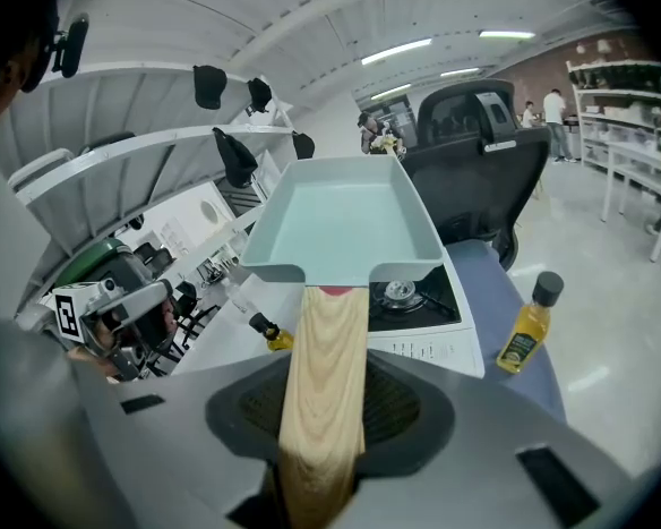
How far is the pan seen at <344, 225> from where the picture was taken? In cm, please. Roughly is fine. Don't use digits.
Answer:
eighteen centimetres
Give the depth of point <283, 258> relative to the camera. In cm, please. Roughly is fine. Don't use digits.
Answer:
fifteen centimetres
Which one is closer up, the handle seen at <325, 400> or point <331, 248>?
Answer:
the handle seen at <325, 400>
Which is the more distant of point <357, 150> and point <376, 297>?
Answer:
point <357, 150>
What's the camera's distance to point <379, 324>? In cm, please. Roughly is fine. Don't use digits.
Answer:
thirty-three centimetres
In this image, which is closer: point <298, 116> or point <200, 144>?
Answer:
point <200, 144>
Checking: how far is point <200, 144> from the handle seen at <325, 400>? In cm, please. Roughly is fine. Don't use digits.
Answer:
ninety-seven centimetres
Point <376, 297> from point <298, 116>, distance? In cm, please. Roughly is fine. Don't use digits.
Answer:
five hundred twenty-one centimetres
